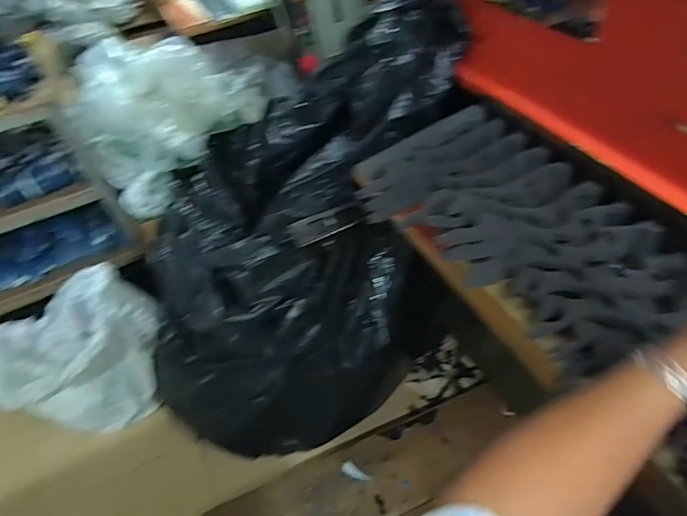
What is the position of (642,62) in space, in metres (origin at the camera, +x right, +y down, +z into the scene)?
(0.395, -0.258, 0.544)

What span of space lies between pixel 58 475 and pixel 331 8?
1608 millimetres

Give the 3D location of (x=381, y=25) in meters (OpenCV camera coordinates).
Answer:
(0.075, -0.442, 0.832)

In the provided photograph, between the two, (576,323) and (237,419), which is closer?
(576,323)

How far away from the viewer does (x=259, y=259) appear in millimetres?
1010

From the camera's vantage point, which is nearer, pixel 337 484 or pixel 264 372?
pixel 264 372

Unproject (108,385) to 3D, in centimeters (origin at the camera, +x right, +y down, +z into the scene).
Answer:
(-80.2, 43.4, 172.2)

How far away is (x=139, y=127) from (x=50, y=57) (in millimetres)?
387

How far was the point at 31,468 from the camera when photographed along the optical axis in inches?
79.87

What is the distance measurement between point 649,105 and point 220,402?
1.30 metres

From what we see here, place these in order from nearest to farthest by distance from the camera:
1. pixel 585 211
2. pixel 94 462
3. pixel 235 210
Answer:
pixel 585 211
pixel 235 210
pixel 94 462

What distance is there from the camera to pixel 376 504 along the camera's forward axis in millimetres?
1302

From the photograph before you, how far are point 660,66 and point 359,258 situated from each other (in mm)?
749

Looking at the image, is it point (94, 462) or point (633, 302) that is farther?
point (94, 462)

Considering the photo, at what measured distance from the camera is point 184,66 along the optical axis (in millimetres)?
1333

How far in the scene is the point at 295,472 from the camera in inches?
56.50

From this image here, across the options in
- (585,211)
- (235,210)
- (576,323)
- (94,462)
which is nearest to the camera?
(576,323)

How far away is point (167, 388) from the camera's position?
144.8 centimetres

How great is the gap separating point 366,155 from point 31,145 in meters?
1.31

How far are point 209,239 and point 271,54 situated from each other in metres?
0.91

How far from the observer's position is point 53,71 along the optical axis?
4.633ft

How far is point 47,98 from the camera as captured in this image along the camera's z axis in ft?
4.59

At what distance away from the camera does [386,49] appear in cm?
86.5
